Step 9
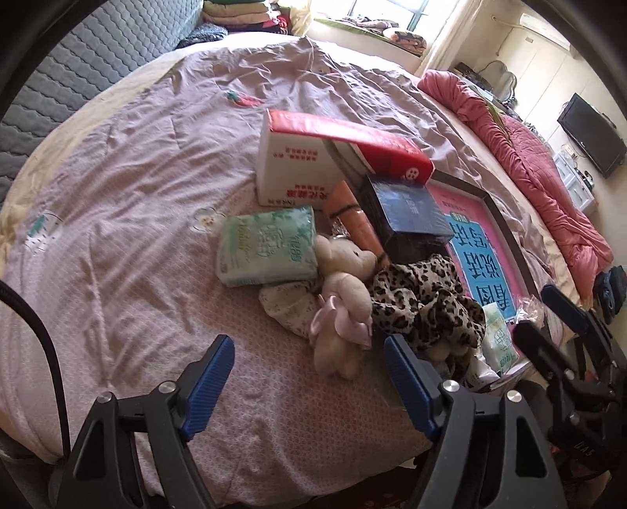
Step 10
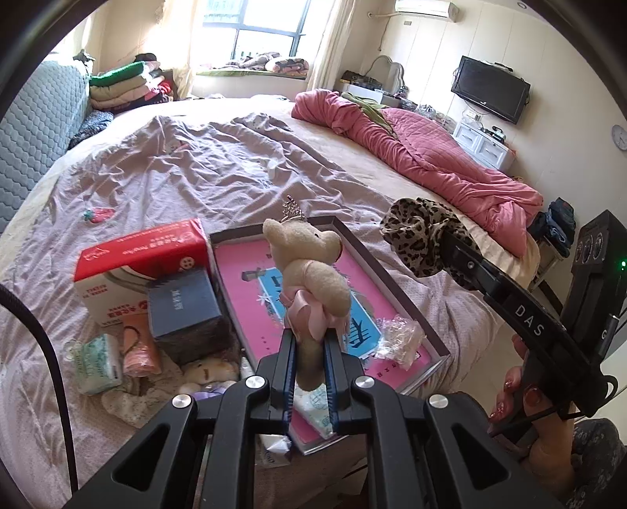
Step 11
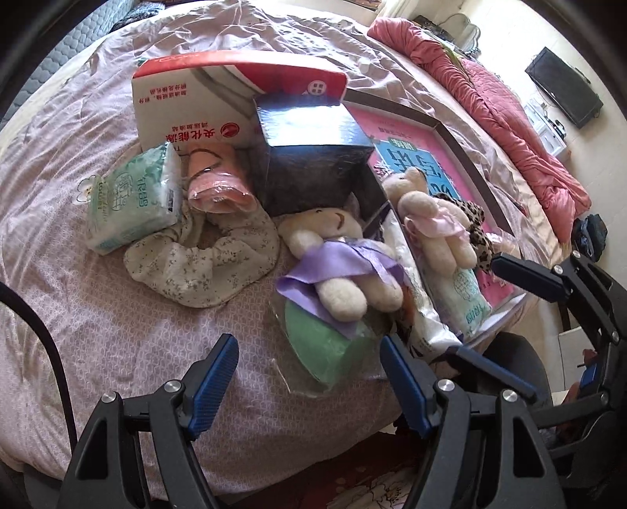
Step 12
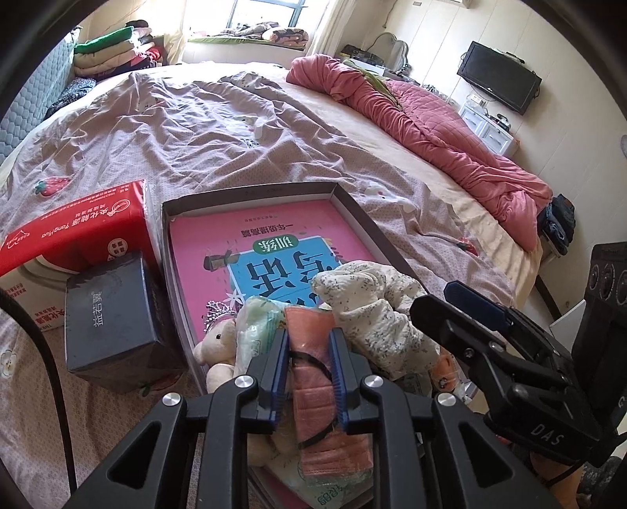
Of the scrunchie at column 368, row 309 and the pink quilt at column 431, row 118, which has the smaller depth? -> the scrunchie
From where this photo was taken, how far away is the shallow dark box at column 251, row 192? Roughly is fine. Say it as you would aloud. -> two hundred fifty-eight millimetres
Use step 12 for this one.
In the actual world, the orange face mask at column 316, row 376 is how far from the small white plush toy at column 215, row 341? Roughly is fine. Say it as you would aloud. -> seventy-six millimetres
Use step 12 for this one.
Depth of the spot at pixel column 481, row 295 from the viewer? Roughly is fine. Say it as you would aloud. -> one hundred forty-seven millimetres
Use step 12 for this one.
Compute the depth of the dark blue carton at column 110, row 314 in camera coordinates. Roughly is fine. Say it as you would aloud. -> one hundred nine millimetres
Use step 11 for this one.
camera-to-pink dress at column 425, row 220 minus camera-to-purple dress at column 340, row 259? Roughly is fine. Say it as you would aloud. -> twenty-nine millimetres
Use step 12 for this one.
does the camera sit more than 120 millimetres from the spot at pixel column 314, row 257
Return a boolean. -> true
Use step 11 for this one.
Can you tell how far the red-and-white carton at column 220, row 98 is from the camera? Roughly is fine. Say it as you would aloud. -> one hundred thirty-seven millimetres
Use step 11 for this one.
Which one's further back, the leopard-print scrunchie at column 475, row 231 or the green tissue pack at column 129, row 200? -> the leopard-print scrunchie
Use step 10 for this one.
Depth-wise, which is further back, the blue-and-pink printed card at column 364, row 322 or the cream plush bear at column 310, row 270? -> the blue-and-pink printed card
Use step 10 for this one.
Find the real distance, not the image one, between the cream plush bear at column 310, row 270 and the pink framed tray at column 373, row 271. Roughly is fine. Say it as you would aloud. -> two hundred sixty-seven millimetres
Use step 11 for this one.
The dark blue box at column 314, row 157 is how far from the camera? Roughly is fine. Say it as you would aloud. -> one hundred thirty-eight millimetres
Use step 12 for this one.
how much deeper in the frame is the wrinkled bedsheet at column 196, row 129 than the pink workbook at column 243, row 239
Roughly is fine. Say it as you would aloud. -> one hundred thirty-four millimetres
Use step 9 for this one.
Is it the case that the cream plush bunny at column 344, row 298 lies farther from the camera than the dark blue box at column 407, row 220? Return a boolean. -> false
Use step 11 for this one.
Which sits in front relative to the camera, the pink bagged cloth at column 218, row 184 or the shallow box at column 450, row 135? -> the pink bagged cloth
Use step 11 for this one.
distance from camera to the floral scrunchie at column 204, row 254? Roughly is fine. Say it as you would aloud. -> one hundred thirty-two millimetres
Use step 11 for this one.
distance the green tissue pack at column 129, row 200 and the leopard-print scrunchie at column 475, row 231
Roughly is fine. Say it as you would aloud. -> two hundred seventy-five millimetres
